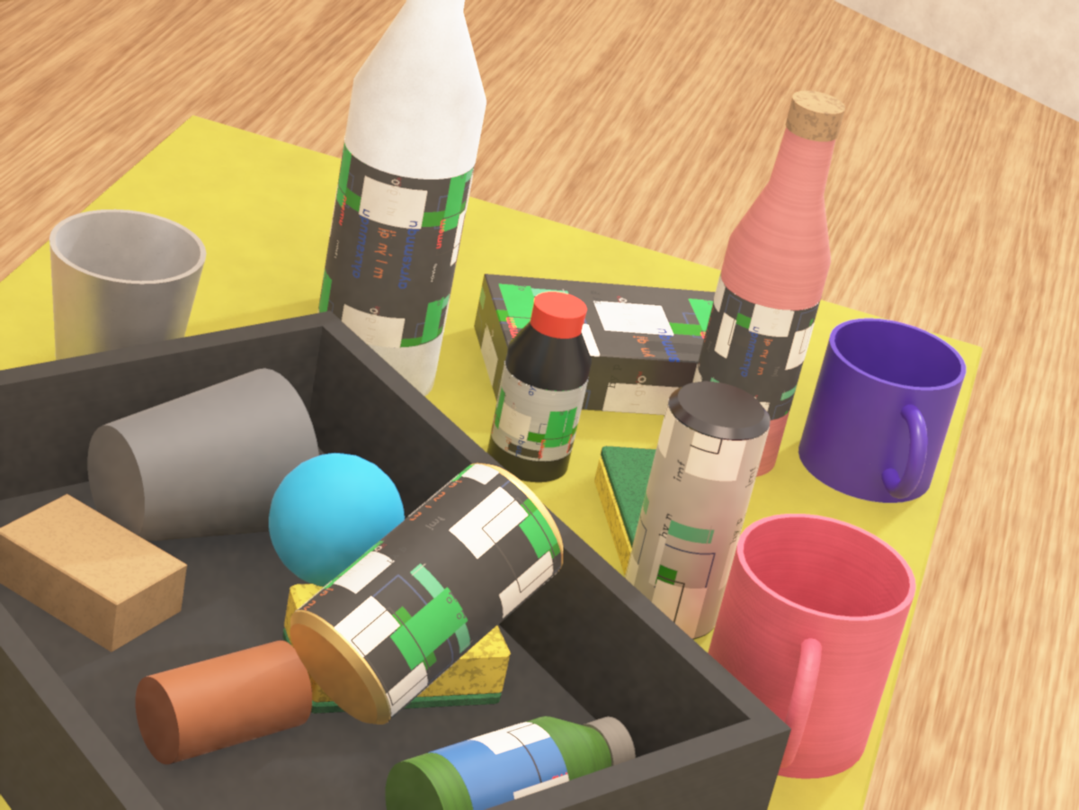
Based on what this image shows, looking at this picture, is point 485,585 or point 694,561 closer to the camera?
point 485,585

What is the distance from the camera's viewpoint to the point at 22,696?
102.5cm

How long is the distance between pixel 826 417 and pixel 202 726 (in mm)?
484

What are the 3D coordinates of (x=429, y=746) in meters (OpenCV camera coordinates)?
(-0.053, 0.164, 1.143)

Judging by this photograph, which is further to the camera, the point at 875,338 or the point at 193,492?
the point at 875,338

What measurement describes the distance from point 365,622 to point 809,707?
0.21 meters

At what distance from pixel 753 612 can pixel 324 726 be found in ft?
0.70

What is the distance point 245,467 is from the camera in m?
1.21

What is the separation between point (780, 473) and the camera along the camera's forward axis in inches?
56.23

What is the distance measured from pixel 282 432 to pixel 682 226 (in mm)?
2394

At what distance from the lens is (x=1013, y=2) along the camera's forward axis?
4.28 metres

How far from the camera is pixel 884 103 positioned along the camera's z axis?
414.9 cm

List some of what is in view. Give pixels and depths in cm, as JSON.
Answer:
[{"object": "mug", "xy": [879, 418], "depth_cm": 139.2}, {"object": "cylinder", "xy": [222, 702], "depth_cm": 108.8}]

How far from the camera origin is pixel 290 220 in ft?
5.23

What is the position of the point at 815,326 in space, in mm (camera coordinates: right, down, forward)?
(186, -53, 1603)

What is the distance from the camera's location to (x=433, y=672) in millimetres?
1090

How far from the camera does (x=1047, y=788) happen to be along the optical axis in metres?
2.54

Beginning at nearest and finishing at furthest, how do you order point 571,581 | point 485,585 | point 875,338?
point 485,585, point 571,581, point 875,338
